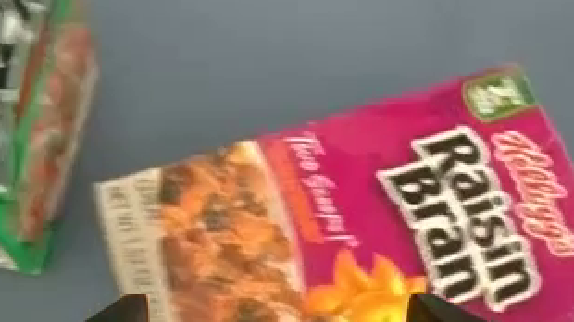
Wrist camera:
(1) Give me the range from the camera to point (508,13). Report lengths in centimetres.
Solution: 23.1 centimetres.
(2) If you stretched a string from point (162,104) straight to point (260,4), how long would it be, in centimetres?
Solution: 5.2 centimetres.
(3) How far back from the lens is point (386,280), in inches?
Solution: 5.4 inches.
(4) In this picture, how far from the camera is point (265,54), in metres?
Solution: 0.212 metres.
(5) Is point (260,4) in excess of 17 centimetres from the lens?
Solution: Yep.
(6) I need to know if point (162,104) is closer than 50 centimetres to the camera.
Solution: Yep.
